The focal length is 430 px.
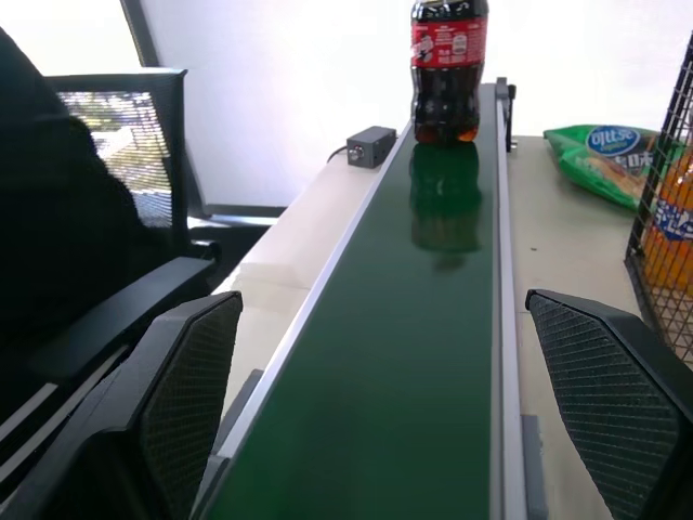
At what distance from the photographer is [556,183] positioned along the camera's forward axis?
17.88 inches

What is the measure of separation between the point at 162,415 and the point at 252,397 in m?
0.10

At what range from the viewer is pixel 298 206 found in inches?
19.33

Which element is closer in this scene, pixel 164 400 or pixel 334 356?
pixel 164 400

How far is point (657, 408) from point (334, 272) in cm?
17.1

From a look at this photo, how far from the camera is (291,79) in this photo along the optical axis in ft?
2.90

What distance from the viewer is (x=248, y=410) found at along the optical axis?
0.505 feet

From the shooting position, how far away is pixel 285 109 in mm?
912

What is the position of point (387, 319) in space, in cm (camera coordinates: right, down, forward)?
(1.8, 2.5, 18.8)

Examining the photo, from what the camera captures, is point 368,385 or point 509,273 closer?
point 368,385

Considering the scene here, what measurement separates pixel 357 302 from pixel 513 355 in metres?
0.07

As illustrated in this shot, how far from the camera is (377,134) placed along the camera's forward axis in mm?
569

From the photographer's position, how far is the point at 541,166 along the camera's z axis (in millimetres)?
491

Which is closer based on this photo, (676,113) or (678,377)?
(678,377)

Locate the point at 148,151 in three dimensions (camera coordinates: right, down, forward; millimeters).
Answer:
(-351, -200, 761)

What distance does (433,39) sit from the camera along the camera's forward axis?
332 millimetres

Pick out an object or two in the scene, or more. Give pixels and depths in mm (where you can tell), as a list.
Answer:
- black chair [118, 141]
- bottle [445, 69]: 342 mm
- belt [434, 359]: 165 mm

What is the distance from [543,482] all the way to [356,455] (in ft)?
0.18
